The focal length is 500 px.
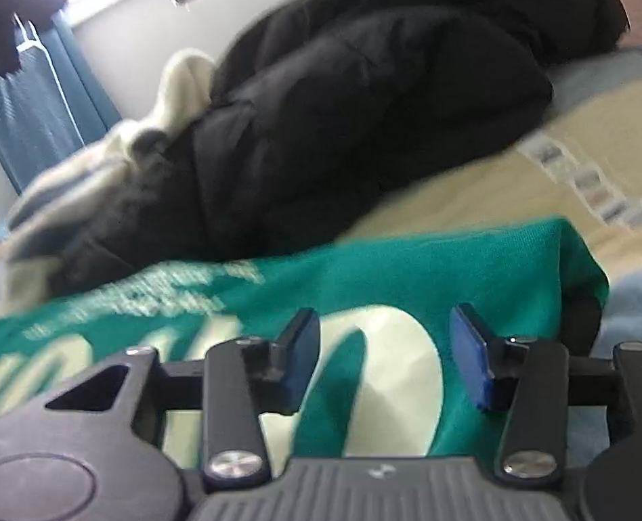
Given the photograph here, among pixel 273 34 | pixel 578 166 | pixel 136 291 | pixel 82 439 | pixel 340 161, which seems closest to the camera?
pixel 82 439

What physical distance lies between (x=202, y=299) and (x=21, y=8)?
1396 mm

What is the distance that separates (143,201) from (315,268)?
0.255 meters

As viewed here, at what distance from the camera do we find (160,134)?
1.780 ft

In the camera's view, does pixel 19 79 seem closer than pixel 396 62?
No

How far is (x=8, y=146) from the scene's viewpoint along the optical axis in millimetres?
1337

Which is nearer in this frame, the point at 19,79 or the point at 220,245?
the point at 220,245

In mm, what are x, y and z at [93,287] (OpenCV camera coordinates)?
(-191, 27, 392)

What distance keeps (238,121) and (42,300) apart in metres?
0.255

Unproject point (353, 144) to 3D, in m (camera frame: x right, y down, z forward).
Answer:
(0.024, -0.090, 0.382)

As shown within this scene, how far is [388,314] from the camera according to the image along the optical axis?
0.591 feet

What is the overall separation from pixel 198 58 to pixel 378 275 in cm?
53.7

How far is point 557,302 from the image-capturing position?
0.152m

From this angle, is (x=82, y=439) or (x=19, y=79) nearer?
(x=82, y=439)

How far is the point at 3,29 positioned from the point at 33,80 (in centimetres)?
27.3

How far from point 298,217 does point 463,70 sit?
0.173 meters

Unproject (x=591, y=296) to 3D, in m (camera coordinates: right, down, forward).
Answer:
(0.098, 0.015, 0.165)

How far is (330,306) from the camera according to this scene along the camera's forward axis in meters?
0.201

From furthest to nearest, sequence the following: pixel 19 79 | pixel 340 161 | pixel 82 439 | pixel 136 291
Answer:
1. pixel 19 79
2. pixel 340 161
3. pixel 136 291
4. pixel 82 439

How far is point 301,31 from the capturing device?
531 millimetres

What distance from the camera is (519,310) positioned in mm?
156

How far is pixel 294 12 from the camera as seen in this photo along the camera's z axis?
1.829 ft

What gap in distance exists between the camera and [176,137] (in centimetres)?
44.7
